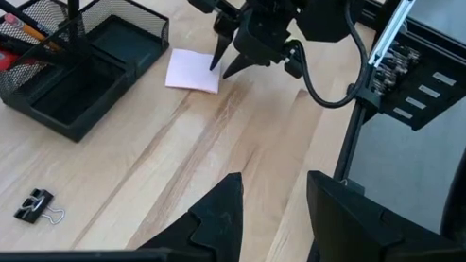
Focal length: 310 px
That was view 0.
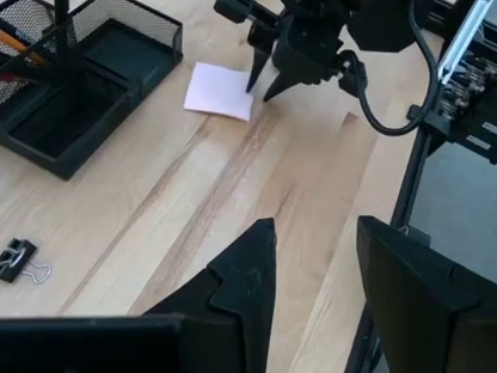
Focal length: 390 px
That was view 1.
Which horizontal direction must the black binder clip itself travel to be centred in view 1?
right

